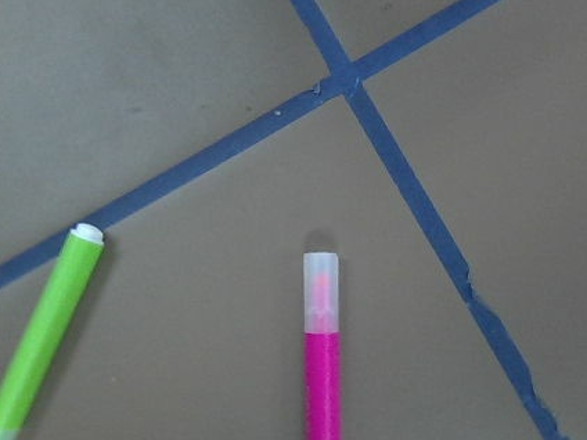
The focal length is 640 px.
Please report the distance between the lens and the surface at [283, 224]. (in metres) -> About 0.297 metres from the camera.
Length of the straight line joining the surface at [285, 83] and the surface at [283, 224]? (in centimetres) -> roughly 6.6 centimetres
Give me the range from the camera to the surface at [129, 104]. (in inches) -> Roughly 12.3 inches from the viewpoint.
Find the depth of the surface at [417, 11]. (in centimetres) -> 30.0 centimetres, roughly.
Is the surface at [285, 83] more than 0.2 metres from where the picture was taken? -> yep
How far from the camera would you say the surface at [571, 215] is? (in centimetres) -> Depth: 28.1 centimetres.
